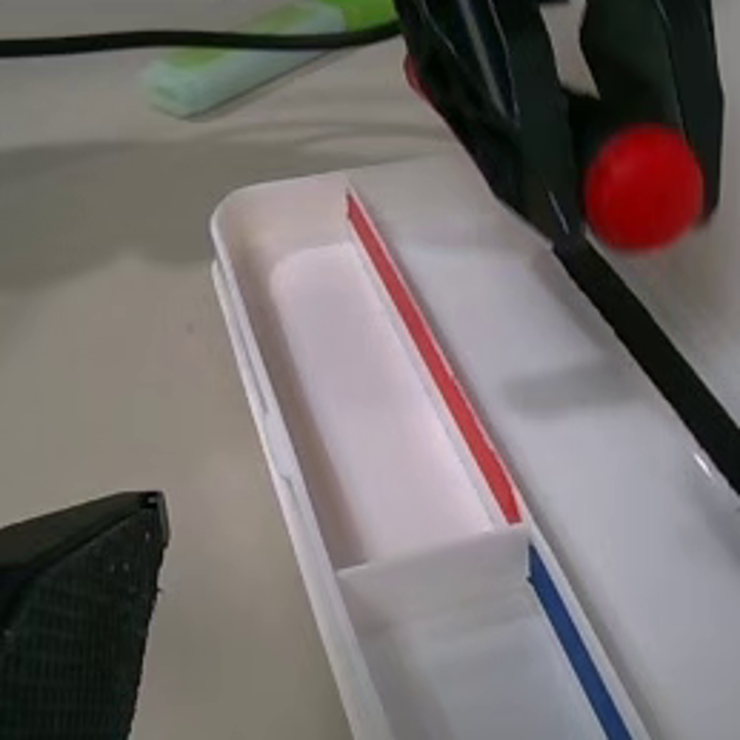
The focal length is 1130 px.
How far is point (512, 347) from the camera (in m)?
0.23
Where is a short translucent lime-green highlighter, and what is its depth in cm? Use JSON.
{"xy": [244, 64], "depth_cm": 36.0}
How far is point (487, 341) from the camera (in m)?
0.23
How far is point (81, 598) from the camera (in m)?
0.08
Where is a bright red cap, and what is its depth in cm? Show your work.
Location: (644, 181)
Endpoints: (642, 124), (642, 252)
Size in the image = 252 - 124 = 128 px
Actual size: about 2.0 cm
Distance from the camera = focal length * actual size / size in the image = 1130 * 2.0 / 128 = 17.7 cm
